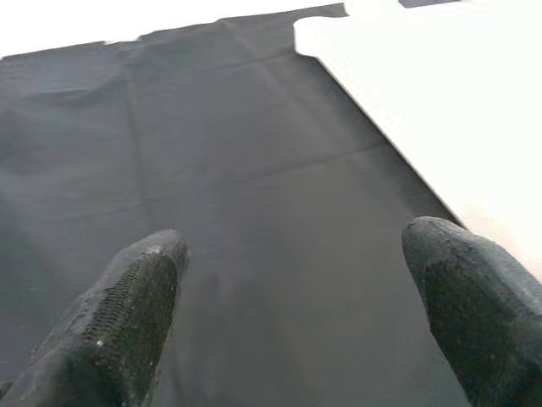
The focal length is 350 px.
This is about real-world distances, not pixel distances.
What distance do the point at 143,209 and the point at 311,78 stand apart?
9.40 inches

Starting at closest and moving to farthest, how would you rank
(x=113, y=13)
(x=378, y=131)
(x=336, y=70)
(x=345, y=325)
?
(x=345, y=325)
(x=378, y=131)
(x=336, y=70)
(x=113, y=13)

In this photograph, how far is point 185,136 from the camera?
334 mm

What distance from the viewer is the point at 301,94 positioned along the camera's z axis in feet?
1.23

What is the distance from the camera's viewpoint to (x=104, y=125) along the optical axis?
0.35 meters

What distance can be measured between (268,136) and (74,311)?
0.914 ft

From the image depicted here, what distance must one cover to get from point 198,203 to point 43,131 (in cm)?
20.2

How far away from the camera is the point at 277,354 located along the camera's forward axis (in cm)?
19.1

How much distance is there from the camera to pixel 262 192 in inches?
11.02

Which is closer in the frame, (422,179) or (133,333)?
(133,333)

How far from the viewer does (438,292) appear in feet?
0.27

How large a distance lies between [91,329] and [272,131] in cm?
28.9

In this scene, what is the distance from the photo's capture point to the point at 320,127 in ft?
1.08

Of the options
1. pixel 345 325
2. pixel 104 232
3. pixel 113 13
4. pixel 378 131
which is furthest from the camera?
pixel 113 13

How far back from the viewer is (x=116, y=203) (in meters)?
0.27

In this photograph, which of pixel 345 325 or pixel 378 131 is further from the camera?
pixel 378 131

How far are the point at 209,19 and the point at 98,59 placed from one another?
178 mm

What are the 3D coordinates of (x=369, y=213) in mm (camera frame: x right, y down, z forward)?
(73, 9, 259)

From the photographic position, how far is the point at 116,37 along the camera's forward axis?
52.7cm

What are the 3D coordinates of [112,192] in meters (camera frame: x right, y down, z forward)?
(-0.130, -0.006, 0.282)

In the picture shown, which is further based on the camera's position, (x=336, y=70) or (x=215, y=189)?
(x=336, y=70)

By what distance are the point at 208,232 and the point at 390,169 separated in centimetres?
15.4

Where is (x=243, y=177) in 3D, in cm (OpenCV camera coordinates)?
(-2.4, -1.9, 29.2)
